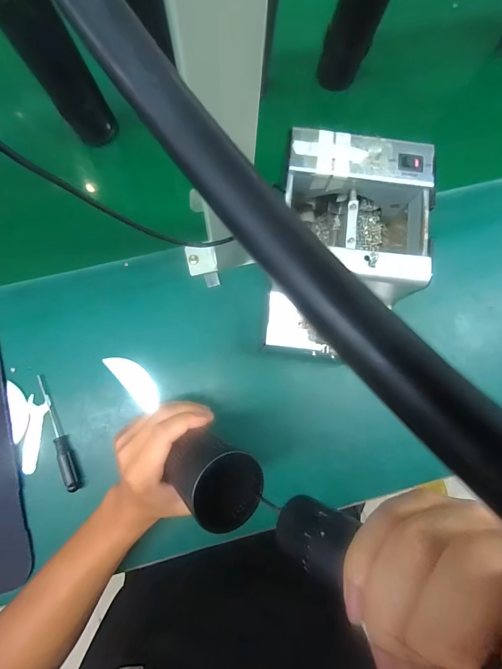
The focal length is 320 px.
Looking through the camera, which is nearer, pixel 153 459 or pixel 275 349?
pixel 153 459

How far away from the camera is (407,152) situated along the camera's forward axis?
27.1 cm

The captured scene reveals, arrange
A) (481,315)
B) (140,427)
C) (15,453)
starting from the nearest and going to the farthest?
(140,427), (15,453), (481,315)

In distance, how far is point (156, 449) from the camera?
0.250 meters

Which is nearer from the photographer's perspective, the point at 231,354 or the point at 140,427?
the point at 140,427

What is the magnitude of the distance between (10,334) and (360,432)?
16.60 inches

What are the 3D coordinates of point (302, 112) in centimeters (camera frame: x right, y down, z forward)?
(8.3, -35.7, 51.5)

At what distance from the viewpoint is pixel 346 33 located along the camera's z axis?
0.395 m

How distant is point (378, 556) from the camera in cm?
12.7

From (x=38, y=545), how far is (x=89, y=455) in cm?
9.9

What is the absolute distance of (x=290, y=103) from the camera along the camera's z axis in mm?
497

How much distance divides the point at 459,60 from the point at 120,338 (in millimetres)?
720

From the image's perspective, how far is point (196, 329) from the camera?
15.54 inches

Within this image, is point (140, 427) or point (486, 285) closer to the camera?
point (140, 427)

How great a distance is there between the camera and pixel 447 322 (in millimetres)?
421

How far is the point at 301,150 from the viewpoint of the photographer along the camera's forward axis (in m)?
0.265

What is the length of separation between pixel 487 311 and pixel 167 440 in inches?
16.81

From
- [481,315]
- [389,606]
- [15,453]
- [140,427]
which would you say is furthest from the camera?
[481,315]

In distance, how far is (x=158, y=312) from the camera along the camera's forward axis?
15.76 inches

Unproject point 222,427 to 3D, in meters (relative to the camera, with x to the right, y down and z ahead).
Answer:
(-0.034, 0.110, 0.379)

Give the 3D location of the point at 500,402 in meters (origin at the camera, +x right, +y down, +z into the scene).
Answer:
(0.312, 0.085, 0.400)

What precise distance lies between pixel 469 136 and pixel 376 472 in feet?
2.275

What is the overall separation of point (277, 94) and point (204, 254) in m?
0.291
